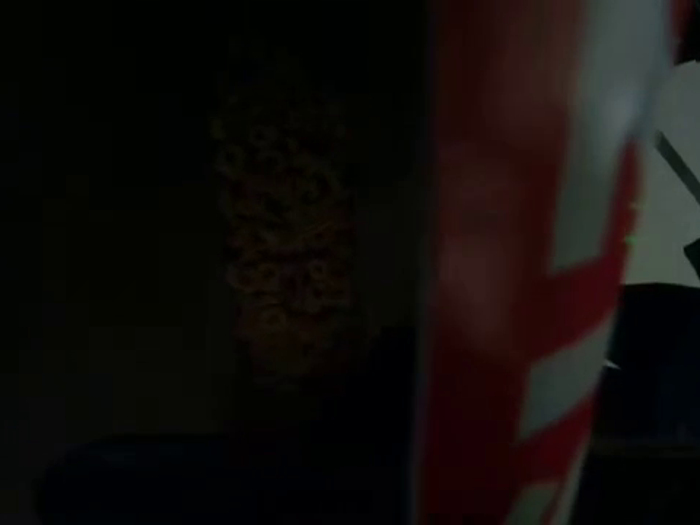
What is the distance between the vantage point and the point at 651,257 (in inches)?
75.90

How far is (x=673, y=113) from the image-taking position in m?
1.964

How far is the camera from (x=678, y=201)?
6.496 ft

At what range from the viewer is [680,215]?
198.7cm

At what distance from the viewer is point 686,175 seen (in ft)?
6.566

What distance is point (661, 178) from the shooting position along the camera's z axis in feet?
6.357

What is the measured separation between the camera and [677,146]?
1.974 metres
